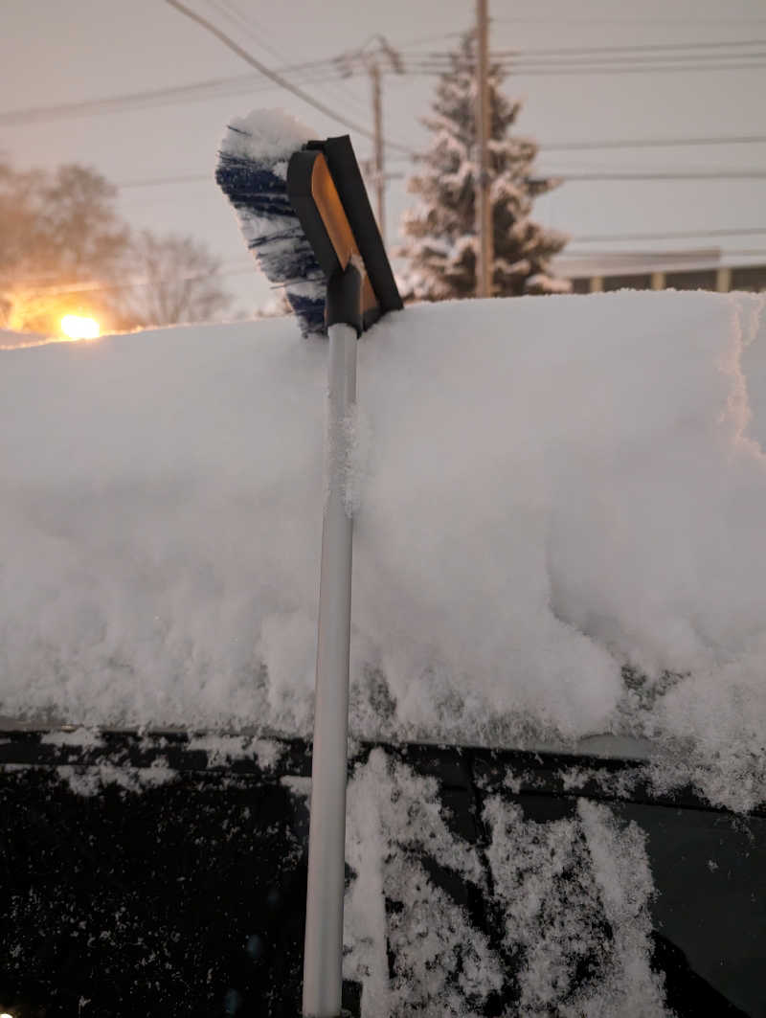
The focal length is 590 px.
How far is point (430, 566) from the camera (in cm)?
50.1
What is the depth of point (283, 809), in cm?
46.3
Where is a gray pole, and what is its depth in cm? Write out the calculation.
Pixel: (328, 703)
Edge pixels: (324, 1013), (344, 326)
Size in pixels = sqrt((344 - 324)^2 + (1013 - 326)^2) = 687 px
True size ≈ 51.9 cm
Distance from the camera = focal length * true size / size in pixels = 590 * 51.9 / 687 = 44.6 cm
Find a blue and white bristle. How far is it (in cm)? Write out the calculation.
Pixel: (273, 208)
Edge pixels: (246, 118), (309, 334)
Size in pixels = sqrt((309 - 246)^2 + (334 - 118)^2) = 225 px
True size ≈ 22.4 cm
Distance from the camera = focal length * true size / size in pixels = 590 * 22.4 / 225 = 58.7 cm
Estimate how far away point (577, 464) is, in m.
0.510
